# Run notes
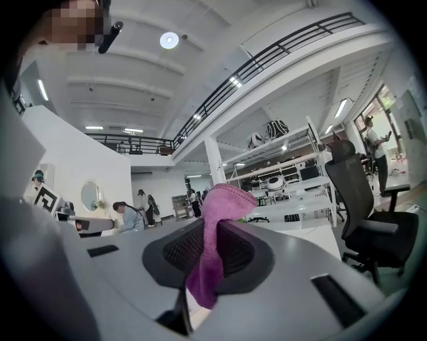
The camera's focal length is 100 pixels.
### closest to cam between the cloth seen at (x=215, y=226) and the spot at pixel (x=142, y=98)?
The cloth seen at (x=215, y=226), by the look of it.

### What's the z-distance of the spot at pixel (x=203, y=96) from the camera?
Around 3.63 m.

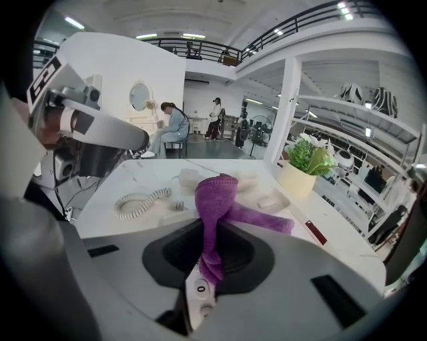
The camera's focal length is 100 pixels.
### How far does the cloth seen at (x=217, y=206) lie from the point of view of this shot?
Depth: 0.10 m.

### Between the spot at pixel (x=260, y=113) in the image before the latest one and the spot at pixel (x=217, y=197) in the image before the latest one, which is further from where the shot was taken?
The spot at pixel (x=260, y=113) in the image before the latest one is the more distant one.

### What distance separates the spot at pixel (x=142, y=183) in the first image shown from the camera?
Somewhere near 3.97 m.

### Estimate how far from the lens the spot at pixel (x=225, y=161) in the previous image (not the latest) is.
Roughly 2.35 m from the viewpoint.

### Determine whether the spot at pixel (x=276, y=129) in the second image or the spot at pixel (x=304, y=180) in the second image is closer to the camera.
The spot at pixel (x=304, y=180) in the second image is the nearer one.

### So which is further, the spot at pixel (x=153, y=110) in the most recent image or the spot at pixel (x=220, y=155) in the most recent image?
The spot at pixel (x=220, y=155) in the most recent image lies farther out.

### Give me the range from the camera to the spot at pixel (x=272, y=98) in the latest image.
It's 3.91 m away.

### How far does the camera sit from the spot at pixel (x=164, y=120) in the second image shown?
About 1.88 m from the camera.

